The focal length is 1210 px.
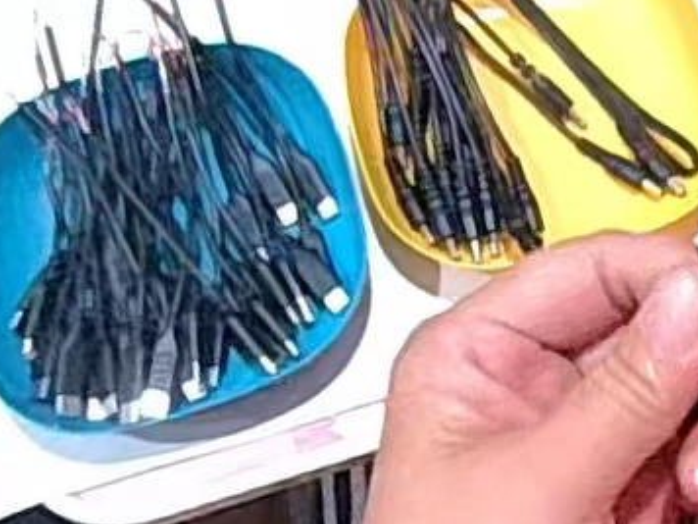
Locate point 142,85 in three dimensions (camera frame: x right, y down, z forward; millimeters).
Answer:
(-76, -68, 473)

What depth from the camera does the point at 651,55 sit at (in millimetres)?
454

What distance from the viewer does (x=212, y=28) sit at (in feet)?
1.539

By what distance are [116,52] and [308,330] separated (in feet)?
0.428

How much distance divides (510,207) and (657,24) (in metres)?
0.094

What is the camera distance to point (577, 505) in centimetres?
23.2

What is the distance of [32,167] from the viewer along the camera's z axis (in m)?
0.474

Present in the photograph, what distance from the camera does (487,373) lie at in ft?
0.824

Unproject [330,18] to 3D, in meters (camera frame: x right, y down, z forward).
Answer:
(-0.006, -0.093, 0.463)

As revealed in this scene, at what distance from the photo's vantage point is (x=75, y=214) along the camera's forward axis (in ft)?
1.541

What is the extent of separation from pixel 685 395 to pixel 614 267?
0.030 meters

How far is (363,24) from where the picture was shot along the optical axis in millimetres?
466

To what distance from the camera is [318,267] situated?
45.1 cm

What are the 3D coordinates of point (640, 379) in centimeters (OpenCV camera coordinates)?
(5.8, 2.3, 23.7)

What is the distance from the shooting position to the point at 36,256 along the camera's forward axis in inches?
18.34

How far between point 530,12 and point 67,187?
0.620 ft
